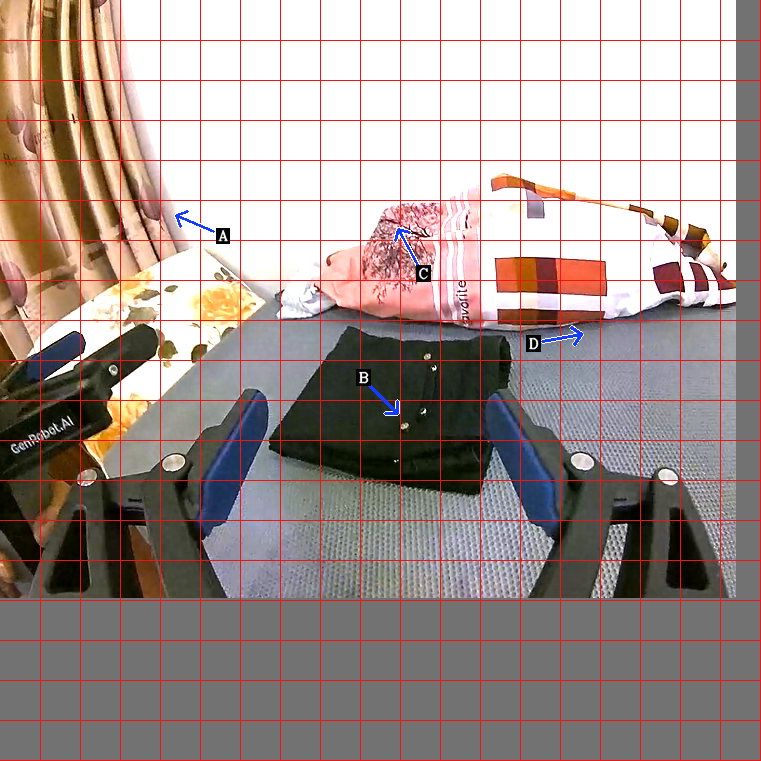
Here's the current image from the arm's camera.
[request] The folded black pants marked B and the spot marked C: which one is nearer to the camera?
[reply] folded black pants marked B
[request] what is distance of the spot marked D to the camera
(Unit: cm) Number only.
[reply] 42.2
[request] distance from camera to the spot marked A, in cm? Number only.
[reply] 100.5
